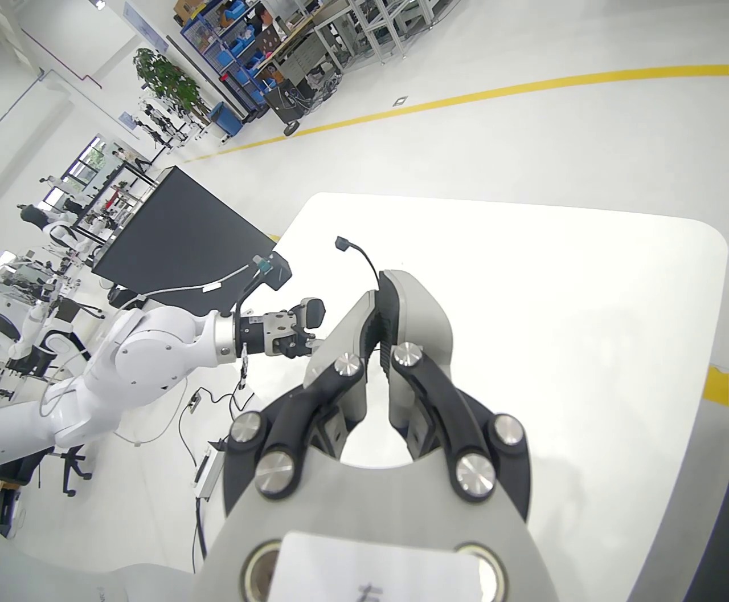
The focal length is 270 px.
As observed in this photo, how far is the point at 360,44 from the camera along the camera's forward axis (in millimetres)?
4586

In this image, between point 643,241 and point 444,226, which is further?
point 444,226

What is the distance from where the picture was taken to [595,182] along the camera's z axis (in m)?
1.206

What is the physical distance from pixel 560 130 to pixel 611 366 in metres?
1.674

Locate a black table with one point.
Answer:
[170,227]

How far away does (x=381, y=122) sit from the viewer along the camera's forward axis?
8.788 ft

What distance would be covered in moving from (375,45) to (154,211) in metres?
3.582

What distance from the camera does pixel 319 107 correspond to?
4057 mm

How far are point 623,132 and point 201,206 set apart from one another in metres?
2.420

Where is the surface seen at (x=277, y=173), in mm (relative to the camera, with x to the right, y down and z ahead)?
(-1229, -1481, 3540)

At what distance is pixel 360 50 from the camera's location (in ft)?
14.989

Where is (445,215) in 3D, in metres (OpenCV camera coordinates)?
(0.167, -0.153, 0.599)

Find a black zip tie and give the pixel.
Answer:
(343, 244)

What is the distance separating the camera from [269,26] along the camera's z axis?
12.434 ft

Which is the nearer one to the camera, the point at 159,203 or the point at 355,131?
the point at 159,203

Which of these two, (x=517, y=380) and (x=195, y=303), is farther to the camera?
(x=195, y=303)

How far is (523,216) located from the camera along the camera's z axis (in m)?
0.495

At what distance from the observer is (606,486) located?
10.69 inches

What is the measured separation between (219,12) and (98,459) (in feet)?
20.972
